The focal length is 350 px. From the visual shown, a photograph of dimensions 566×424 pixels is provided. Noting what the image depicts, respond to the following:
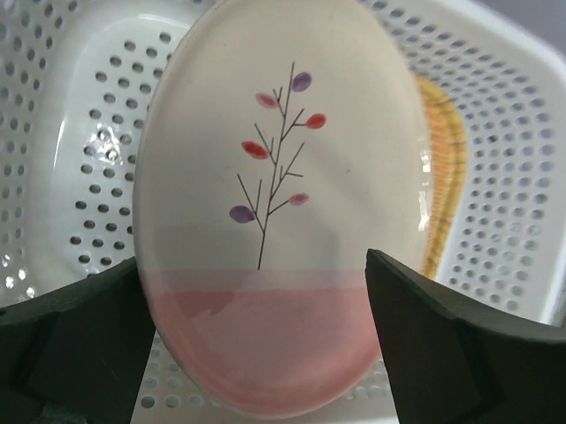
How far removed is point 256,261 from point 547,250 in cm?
23.0

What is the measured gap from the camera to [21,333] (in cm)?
6.5

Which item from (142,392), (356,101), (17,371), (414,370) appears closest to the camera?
(17,371)

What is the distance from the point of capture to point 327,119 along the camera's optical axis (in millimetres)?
134

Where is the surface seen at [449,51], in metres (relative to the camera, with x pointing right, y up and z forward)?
(0.103, 0.099, 0.209)

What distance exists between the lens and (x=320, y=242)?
5.47 inches

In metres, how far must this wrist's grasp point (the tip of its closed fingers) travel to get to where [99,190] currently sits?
0.12

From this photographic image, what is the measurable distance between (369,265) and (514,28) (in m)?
0.16

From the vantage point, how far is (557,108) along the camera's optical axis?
0.737ft

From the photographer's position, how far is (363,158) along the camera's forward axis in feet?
0.48

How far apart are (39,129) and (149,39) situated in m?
0.08

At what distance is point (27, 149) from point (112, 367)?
13.5 centimetres

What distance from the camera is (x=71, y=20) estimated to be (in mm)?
176

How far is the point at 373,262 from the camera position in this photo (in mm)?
138

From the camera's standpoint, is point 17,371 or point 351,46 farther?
point 351,46

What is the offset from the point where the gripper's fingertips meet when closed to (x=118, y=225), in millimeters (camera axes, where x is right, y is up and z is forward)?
(-94, 11, 60)

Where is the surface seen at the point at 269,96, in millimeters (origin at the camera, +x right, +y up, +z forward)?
(-4, 41, 121)

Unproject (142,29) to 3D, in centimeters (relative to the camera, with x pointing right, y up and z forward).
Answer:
(-8.1, 10.7, 19.9)

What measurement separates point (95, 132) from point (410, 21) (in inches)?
7.50

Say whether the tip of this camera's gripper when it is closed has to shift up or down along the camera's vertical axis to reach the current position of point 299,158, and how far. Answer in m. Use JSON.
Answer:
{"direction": "up", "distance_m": 0.039}

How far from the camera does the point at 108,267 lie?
209 mm

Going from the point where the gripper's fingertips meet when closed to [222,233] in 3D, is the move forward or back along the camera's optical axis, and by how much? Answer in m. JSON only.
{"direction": "back", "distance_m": 0.032}

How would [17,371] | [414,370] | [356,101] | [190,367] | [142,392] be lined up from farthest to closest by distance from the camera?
1. [142,392]
2. [356,101]
3. [190,367]
4. [414,370]
5. [17,371]

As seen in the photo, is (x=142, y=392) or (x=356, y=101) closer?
(x=356, y=101)

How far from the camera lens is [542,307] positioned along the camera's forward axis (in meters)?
0.24

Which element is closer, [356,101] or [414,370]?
[414,370]

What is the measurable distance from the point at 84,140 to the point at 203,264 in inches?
5.18
